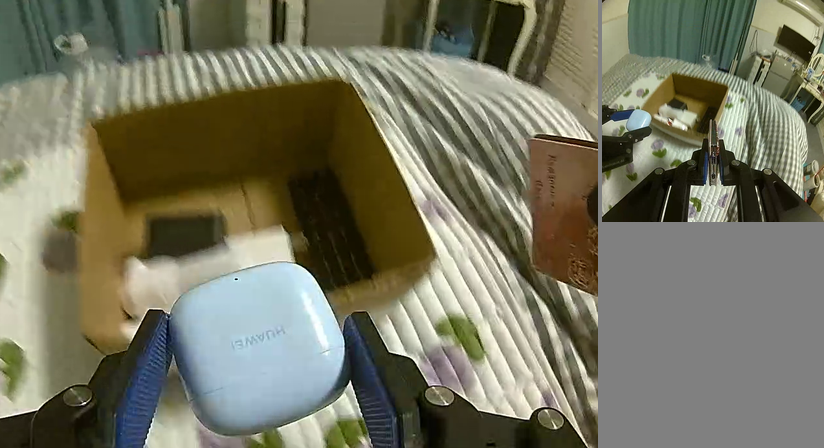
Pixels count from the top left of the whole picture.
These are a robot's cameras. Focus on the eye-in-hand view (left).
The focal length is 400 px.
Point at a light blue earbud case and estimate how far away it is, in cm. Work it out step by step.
Position in the image: (263, 349)
Endpoints: (181, 377), (337, 320)
Apparent size = √((337 - 181)² + (377 - 320)²) = 166 px
Real size ≈ 4.6 cm
Depth = focal length · real size / apparent size = 400 · 4.6 / 166 = 11.1 cm
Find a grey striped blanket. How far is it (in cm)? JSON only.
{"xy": [563, 358], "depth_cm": 24.2}
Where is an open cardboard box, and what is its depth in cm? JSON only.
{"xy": [402, 197], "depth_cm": 26.1}
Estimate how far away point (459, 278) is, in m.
0.311
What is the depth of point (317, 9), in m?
1.608
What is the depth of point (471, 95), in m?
0.422
